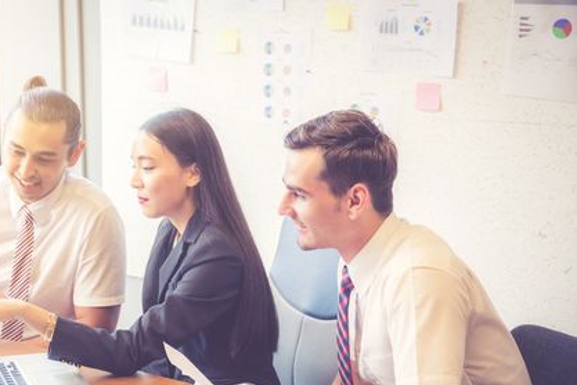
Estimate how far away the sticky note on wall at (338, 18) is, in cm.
269.7
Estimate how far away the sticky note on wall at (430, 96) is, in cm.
256.6
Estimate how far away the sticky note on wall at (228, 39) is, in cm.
297.9
